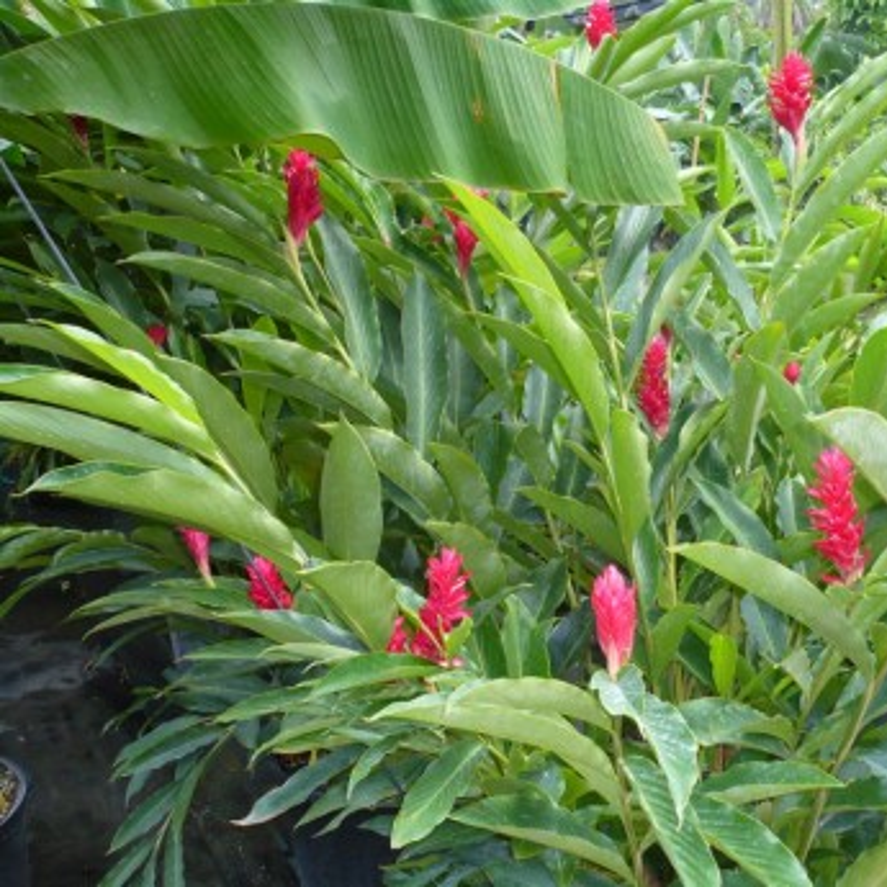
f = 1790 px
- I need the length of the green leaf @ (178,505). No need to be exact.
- 0.3 m
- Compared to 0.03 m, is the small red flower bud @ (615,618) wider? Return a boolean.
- True
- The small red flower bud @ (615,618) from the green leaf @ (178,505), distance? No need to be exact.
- 0.6 m
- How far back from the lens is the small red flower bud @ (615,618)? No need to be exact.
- 2.2 m
